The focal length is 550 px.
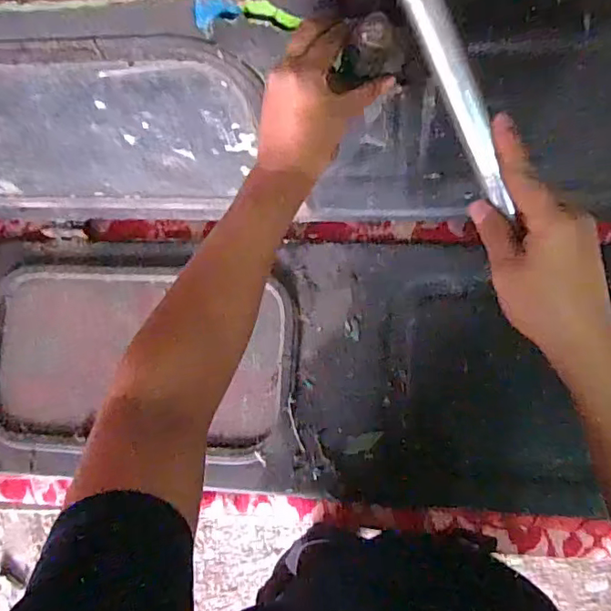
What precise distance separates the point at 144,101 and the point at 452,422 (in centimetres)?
53.7

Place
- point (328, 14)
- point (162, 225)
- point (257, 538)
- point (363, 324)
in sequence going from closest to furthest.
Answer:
point (328, 14)
point (363, 324)
point (162, 225)
point (257, 538)

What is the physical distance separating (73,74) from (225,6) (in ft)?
0.59

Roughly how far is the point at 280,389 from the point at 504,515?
34.1cm

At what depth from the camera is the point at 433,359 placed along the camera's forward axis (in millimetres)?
749

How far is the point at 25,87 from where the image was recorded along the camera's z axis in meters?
0.58

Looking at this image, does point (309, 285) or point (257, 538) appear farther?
point (257, 538)

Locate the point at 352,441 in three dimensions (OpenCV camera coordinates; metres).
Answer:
(0.064, 0.184, 0.728)

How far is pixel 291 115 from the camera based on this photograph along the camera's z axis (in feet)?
1.43

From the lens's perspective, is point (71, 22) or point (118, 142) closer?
point (71, 22)

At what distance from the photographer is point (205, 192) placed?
0.73 metres

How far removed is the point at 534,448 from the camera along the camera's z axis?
2.333 feet

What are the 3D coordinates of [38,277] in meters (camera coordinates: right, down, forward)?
(-0.389, -0.039, 0.816)

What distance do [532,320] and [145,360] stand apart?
0.27 meters

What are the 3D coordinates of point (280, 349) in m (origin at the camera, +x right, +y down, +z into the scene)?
(-0.035, 0.061, 0.756)

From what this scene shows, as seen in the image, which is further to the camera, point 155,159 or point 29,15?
point 155,159

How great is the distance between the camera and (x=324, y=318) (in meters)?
0.76

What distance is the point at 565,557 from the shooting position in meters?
0.67

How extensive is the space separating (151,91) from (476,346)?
1.635 ft

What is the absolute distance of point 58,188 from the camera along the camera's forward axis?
2.438ft

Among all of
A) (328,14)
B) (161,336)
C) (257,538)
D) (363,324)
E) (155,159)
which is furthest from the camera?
(257,538)

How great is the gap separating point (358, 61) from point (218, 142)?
241 millimetres

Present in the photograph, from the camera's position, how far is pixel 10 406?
31.40 inches
